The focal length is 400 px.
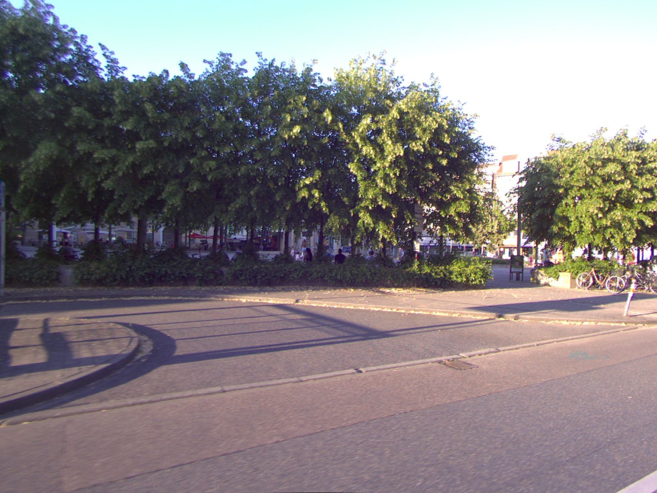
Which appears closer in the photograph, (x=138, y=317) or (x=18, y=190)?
(x=138, y=317)

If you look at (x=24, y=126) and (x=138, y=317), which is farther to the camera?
(x=24, y=126)

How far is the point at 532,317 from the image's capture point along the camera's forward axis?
9509mm

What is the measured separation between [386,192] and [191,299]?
7655mm

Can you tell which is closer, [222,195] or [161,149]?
[161,149]

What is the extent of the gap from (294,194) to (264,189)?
1.15 m

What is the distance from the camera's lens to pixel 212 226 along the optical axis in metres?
14.6

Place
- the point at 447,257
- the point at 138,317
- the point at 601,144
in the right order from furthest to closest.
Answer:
the point at 601,144 → the point at 447,257 → the point at 138,317

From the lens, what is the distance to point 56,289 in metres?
11.2

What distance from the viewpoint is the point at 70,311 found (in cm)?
848

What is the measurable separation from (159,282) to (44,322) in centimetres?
641

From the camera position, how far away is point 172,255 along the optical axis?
45.2 ft

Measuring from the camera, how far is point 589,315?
32.9ft

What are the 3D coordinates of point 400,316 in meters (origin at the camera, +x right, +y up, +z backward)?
(1.62, -1.52, -9.10)

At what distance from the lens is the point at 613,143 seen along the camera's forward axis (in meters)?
18.0

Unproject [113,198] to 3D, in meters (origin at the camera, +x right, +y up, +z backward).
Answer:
(-6.40, 1.37, -11.94)

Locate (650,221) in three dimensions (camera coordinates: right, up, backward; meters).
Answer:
(15.80, 1.20, -20.17)

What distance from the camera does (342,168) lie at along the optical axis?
14.1 m

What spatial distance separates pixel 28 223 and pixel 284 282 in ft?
32.6

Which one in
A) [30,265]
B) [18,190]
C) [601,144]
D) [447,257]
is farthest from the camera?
[601,144]

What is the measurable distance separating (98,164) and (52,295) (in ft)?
12.1

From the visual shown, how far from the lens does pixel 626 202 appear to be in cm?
1892

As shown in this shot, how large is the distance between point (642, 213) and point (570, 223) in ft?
10.2
